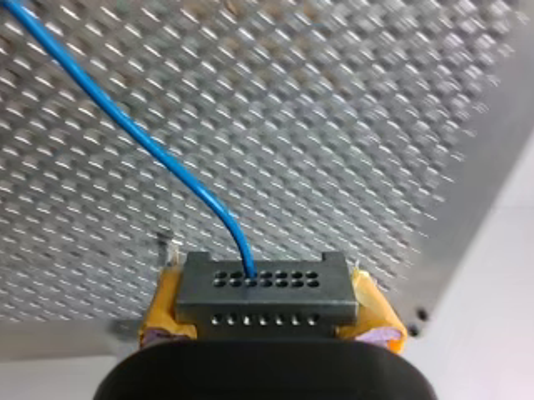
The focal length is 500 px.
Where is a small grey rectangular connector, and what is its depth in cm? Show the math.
Pixel: (292, 304)
Edge pixels: (177, 295), (352, 295)
Apparent size = 352 - 177 = 175 px
Actual size: about 4.0 cm
Depth = focal length * actual size / apparent size = 500 * 4.0 / 175 = 11.4 cm
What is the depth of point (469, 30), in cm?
28.8
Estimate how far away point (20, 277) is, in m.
0.394
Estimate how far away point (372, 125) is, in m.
0.329
